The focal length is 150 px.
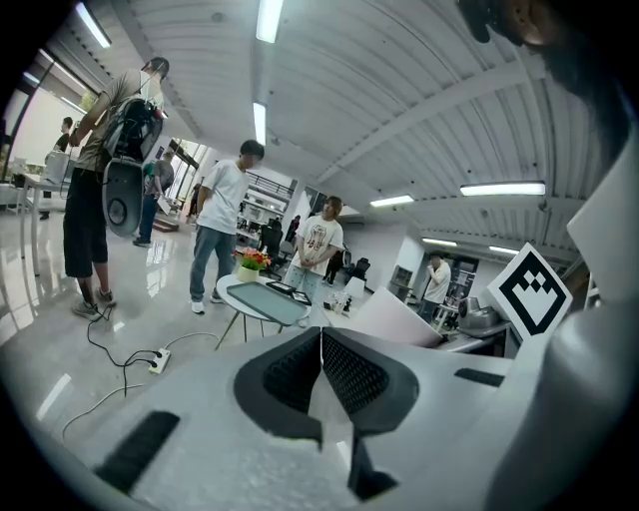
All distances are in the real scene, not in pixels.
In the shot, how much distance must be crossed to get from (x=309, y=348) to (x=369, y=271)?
555.4cm

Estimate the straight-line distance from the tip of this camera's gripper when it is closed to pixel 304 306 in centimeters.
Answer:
66.0

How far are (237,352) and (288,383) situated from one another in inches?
1.30

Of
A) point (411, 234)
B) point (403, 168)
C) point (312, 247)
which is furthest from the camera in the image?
point (411, 234)

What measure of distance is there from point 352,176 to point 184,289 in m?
3.78

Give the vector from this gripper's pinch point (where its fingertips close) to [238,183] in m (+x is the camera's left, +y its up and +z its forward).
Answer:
(0.676, 0.641, 0.970)

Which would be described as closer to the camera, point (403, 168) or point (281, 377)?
point (281, 377)

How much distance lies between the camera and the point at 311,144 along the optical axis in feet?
8.70

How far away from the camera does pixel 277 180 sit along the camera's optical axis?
436.6 centimetres

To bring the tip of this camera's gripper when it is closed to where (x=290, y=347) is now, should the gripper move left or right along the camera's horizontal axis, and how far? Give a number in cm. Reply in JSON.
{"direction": "left", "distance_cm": 2.5}

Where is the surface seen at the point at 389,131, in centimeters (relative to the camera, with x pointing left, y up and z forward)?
(-94.9, 168.1, 160.3)

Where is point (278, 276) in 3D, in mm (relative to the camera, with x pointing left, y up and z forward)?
(884, -470, 3104)

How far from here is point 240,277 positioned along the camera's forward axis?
0.75 meters

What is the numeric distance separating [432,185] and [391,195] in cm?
117.1

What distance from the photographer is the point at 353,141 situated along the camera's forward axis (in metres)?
2.20

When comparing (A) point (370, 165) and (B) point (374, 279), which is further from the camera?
(B) point (374, 279)

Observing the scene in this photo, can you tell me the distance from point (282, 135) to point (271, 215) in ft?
6.23

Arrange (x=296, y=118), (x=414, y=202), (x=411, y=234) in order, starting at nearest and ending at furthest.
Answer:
(x=296, y=118), (x=414, y=202), (x=411, y=234)

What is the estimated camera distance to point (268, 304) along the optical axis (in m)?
0.62

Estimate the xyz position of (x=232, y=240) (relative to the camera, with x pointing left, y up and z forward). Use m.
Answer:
(0.784, 0.132, 1.237)

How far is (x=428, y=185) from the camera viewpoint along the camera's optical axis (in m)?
2.46

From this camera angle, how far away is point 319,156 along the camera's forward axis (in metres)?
3.00

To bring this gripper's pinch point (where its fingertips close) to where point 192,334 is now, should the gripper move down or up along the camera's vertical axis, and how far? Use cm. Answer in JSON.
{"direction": "down", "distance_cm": 57.6}

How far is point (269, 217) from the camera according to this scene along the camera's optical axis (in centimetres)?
370.5

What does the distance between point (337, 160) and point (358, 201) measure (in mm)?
1958

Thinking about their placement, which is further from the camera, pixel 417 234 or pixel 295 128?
pixel 417 234

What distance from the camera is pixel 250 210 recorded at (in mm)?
3422
